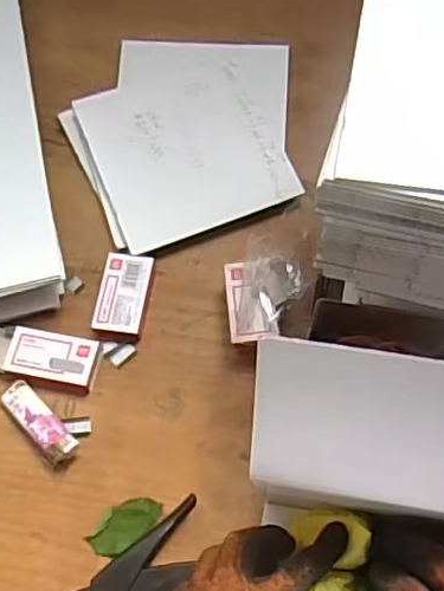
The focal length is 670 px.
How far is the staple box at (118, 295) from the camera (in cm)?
55.1
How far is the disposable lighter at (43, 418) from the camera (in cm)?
51.8
